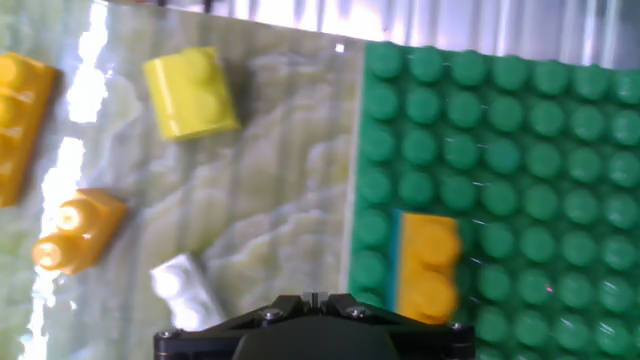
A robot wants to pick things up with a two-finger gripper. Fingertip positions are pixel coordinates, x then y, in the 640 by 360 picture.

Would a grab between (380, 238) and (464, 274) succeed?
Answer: Yes

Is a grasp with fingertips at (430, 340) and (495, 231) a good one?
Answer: No

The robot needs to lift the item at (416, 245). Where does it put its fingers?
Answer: [[384, 257], [461, 263]]

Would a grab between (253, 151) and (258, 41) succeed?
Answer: No

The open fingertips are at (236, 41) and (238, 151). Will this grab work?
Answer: No

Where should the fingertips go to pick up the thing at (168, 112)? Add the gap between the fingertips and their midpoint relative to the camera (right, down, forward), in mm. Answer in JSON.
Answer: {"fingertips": [[175, 45], [214, 144]], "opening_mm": 85, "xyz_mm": [-104, -66, 368]}

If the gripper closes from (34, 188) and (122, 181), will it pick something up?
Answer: No

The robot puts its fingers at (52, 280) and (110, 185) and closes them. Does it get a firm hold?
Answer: Yes

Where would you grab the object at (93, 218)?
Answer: [[52, 217], [108, 247]]

